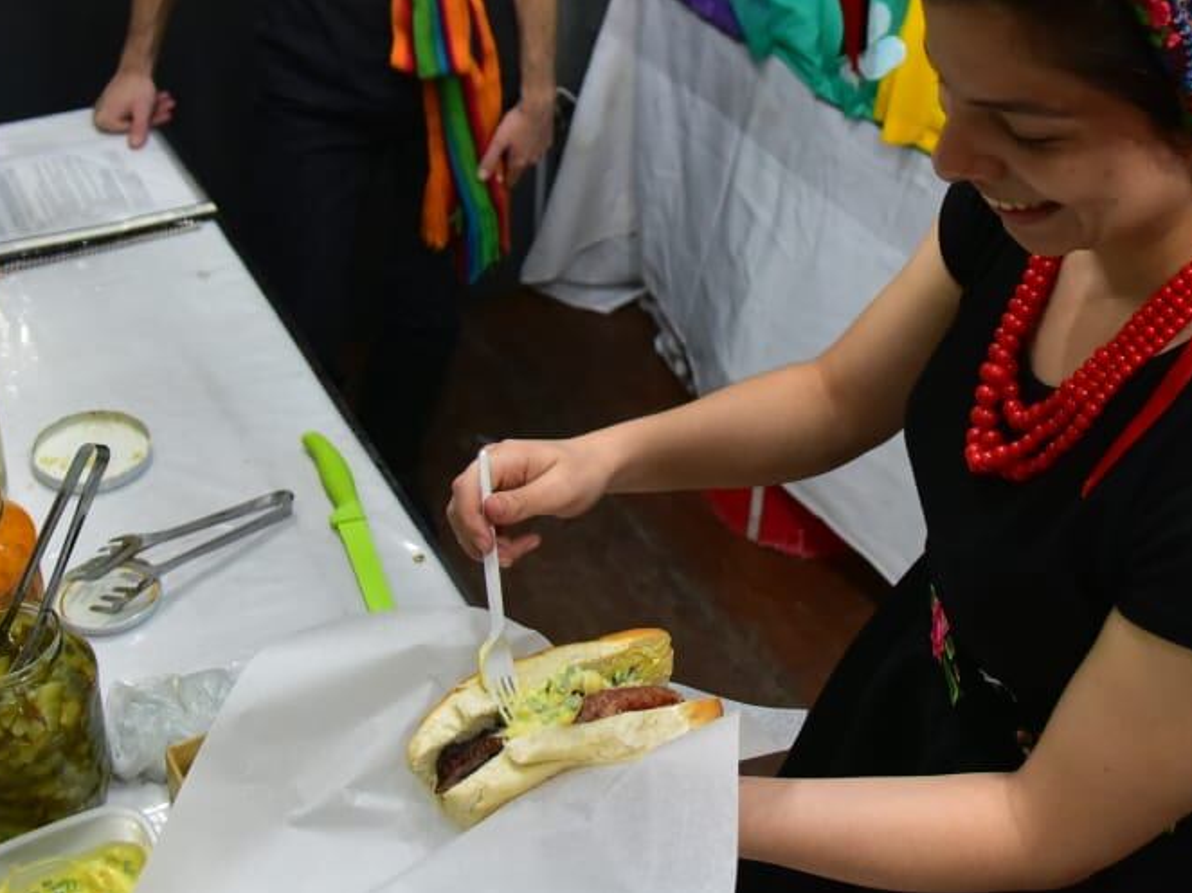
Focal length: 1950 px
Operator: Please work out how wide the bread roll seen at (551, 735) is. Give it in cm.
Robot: It's about 6.9 cm across.
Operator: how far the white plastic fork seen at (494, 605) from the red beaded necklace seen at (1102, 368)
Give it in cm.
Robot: Just about 39.3 cm.
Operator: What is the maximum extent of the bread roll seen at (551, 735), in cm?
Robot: I'd guess 15.6 cm.
